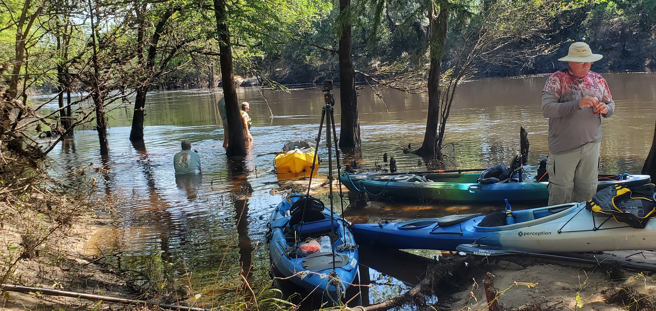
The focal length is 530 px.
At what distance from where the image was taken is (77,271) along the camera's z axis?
5.68 meters

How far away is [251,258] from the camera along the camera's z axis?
677 cm

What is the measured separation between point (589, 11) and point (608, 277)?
3193 cm

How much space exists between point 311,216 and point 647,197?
12.0ft

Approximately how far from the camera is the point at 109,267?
20.9 ft

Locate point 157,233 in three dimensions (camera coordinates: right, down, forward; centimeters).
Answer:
(-251, 116, 797)

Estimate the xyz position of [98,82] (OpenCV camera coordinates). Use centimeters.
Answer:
(-323, -102, 766)

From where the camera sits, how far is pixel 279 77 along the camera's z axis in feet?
176

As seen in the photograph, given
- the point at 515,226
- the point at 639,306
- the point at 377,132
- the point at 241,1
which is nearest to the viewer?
the point at 639,306

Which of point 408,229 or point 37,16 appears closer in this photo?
point 408,229

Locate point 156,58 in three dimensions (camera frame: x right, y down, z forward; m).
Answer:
(-5.14, -2.92, 16.28)

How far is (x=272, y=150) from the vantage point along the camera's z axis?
15.2m

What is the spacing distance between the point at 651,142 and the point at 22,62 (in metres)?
11.5

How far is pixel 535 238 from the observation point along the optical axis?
5.16 meters

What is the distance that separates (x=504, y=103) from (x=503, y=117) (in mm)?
5492

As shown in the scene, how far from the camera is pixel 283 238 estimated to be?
6.20 metres

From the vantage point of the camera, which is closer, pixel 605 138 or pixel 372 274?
pixel 372 274

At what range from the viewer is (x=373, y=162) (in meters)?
12.4

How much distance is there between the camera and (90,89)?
8108 millimetres

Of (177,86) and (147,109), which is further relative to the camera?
(177,86)

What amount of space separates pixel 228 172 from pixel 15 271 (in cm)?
777

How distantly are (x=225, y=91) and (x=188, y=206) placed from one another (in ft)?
15.1

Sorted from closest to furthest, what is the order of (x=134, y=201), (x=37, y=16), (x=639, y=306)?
(x=639, y=306) < (x=37, y=16) < (x=134, y=201)
